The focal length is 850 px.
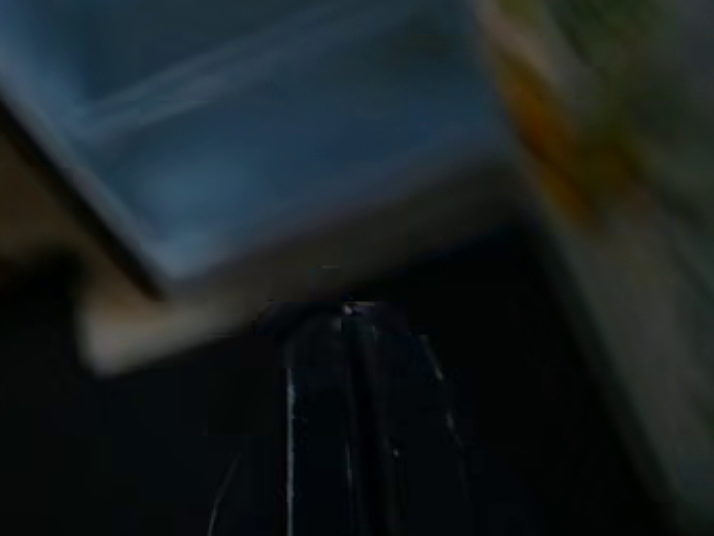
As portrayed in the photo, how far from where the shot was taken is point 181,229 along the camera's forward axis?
879 mm

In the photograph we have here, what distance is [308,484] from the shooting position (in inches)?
3.01

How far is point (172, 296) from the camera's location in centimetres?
92.3

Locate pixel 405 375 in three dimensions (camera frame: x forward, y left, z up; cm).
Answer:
(9.0, -0.5, -1.1)

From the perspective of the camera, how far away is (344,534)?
2.86 inches

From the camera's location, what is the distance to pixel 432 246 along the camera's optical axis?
882mm

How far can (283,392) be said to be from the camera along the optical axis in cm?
8.6

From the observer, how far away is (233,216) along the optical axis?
0.895 metres

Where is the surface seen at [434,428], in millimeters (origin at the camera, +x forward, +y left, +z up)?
(84, -7, -15)

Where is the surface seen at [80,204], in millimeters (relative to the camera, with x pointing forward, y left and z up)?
(789, 267, 61)

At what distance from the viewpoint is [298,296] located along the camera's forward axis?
0.887 metres

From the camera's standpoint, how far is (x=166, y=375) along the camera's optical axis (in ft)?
2.869
